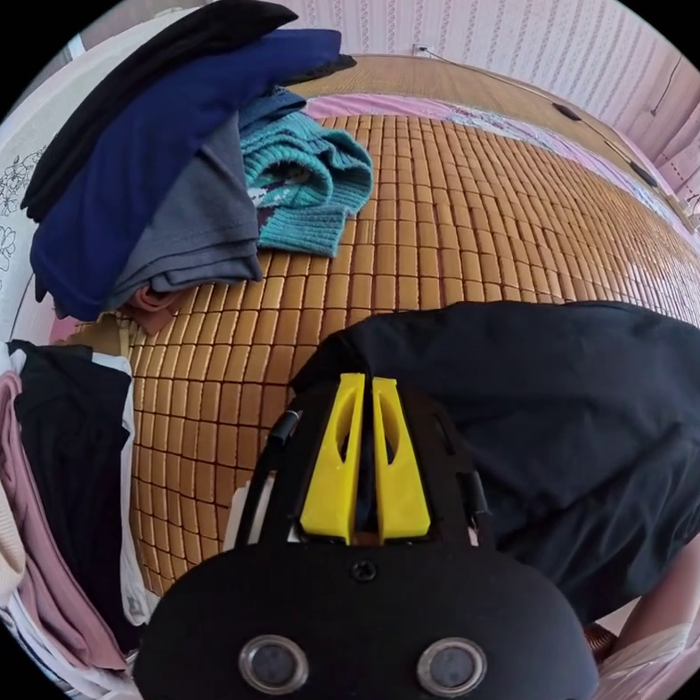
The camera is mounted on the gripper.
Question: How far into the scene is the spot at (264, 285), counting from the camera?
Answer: I'd say 32 cm.

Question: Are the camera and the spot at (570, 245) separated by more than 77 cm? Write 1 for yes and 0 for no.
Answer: 0

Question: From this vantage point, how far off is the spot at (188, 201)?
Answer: Its depth is about 20 cm.

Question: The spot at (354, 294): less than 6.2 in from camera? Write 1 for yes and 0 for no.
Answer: 0

